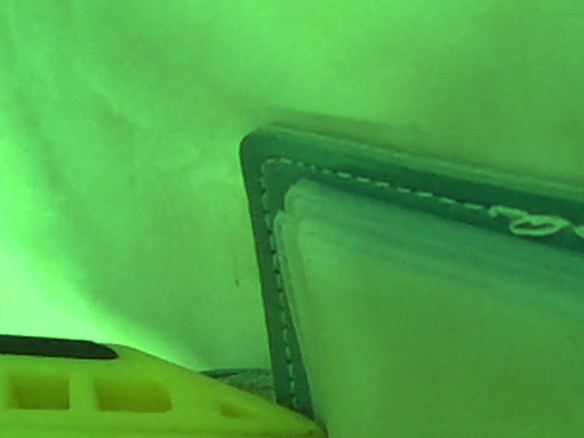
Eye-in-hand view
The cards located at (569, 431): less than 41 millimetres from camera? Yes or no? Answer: no
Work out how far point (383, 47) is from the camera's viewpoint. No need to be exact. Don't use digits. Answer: eighty millimetres
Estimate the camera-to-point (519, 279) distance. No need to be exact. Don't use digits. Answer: sixty-eight millimetres
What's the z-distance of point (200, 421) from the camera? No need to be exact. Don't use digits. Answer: one hundred three millimetres
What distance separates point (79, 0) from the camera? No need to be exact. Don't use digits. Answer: one hundred twenty millimetres
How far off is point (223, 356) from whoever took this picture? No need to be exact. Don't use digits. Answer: one hundred thirty-two millimetres
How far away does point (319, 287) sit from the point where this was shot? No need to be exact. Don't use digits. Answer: eighty-nine millimetres
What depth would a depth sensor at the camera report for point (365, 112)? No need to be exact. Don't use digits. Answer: eighty-six millimetres
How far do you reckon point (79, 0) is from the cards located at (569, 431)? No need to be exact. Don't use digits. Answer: ninety-four millimetres
